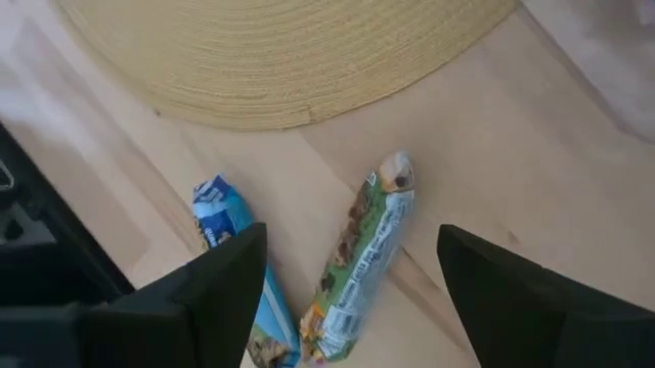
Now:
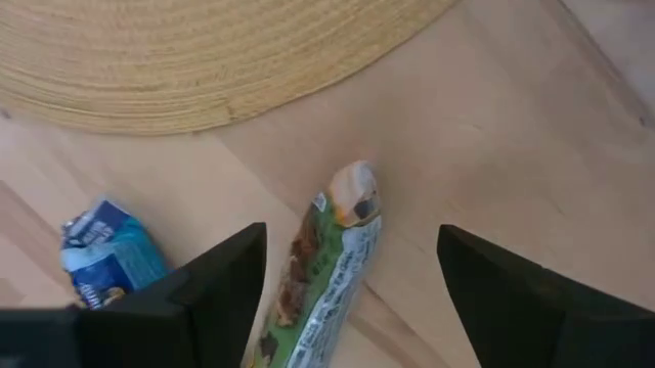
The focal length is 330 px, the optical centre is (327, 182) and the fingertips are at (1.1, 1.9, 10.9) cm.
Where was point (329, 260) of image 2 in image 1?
[375, 217]
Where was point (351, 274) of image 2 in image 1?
[391, 227]
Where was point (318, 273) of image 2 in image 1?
[367, 227]
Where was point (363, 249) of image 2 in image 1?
[400, 210]
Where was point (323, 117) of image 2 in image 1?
[378, 120]
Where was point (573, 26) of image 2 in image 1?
[566, 60]
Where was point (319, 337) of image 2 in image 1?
[366, 275]
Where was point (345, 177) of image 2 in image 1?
[390, 160]
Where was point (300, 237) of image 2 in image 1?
[356, 205]
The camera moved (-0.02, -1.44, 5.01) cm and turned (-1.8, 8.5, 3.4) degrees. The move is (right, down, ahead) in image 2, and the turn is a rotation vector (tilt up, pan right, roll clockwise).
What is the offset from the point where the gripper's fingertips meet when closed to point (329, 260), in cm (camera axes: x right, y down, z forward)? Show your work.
Match in image 1: (375, 217)
Lens distortion: small
Corrected for the turn = (375, 217) rotated by (1.8, -8.5, -3.4) degrees = (327, 205)
Shift in y = 205 - 260 = -55 px
Pixels from centre = 205 - 182 = 23 px
Depth = (focal length × move down - pixels from centre × move ahead) / shift = (330 × (-1.44) - 23 × 5.01) / (-55) = (-475.2 - 115.23) / (-55) = -590.43 / (-55) = 10.7 cm
Right of the camera = (x - centre x) × depth / focal length = (329 - 327) × 10.7 / 330 = 0.1 cm
Down from the camera = (y - centre y) × depth / focal length = (260 - 182) × 10.7 / 330 = 2.5 cm
Offset = (right, down, depth) - fingertips = (0.1, 2.5, 10.7) - (1.1, 1.9, 10.9) = (-1.0, 0.6, -0.2) cm
Between the fingers? yes
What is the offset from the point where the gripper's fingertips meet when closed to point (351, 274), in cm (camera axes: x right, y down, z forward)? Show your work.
Match in image 1: (391, 227)
Lens distortion: small
Corrected for the turn = (391, 227) rotated by (1.8, -8.5, -3.4) degrees = (343, 213)
Shift in y = 213 - 274 = -61 px
Pixels from centre = 213 - 182 = 31 px
Depth = (focal length × move down - pixels from centre × move ahead) / shift = (330 × (-1.44) - 31 × 5.01) / (-61) = (-475.2 - 155.31) / (-61) = -630.51 / (-61) = 10.3 cm
Right of the camera = (x - centre x) × depth / focal length = (351 - 327) × 10.3 / 330 = 0.7 cm
Down from the camera = (y - centre y) × depth / focal length = (274 - 182) × 10.3 / 330 = 2.9 cm
Offset = (right, down, depth) - fingertips = (0.7, 2.9, 10.3) - (1.1, 1.9, 10.9) = (-0.4, 1.0, -0.6) cm
Between the fingers? yes
